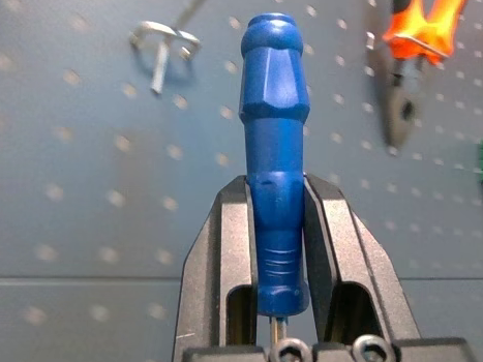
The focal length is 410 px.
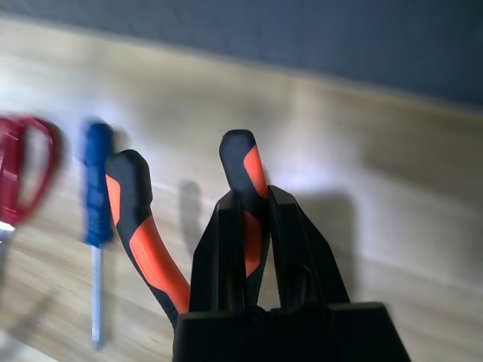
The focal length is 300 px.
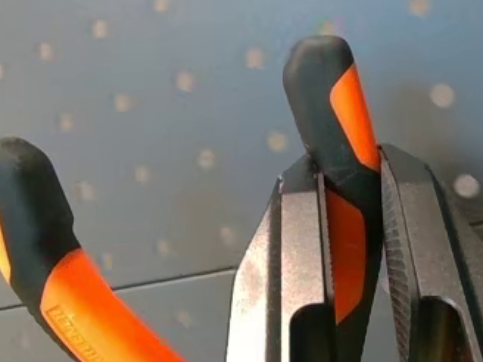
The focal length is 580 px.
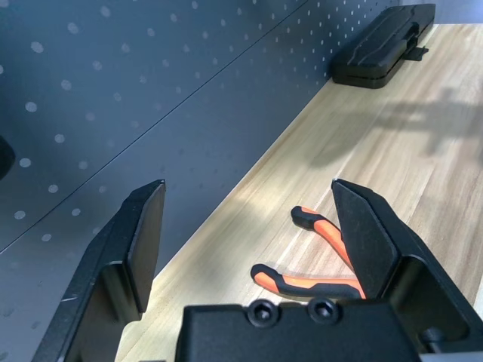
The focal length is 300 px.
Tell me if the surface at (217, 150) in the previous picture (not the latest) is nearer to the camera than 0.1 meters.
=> Nope
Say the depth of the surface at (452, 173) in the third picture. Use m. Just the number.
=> 0.14
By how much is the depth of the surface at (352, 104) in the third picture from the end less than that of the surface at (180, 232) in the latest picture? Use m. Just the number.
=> 0.10
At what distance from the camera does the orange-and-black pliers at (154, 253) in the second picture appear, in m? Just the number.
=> 0.11
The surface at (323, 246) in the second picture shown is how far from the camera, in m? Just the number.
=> 0.09
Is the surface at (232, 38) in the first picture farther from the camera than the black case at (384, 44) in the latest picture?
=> Nope
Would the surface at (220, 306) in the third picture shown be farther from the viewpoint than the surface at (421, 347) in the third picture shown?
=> Yep
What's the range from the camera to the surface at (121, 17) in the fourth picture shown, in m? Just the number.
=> 0.20
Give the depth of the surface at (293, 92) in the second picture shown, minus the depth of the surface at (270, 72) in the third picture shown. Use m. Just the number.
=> 0.04
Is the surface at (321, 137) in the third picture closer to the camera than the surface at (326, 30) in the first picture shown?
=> Yep
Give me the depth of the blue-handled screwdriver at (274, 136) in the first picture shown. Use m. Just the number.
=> 0.12
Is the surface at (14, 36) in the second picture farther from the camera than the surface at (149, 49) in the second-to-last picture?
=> Yep
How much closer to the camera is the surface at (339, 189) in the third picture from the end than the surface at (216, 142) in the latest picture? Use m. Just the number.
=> 0.11
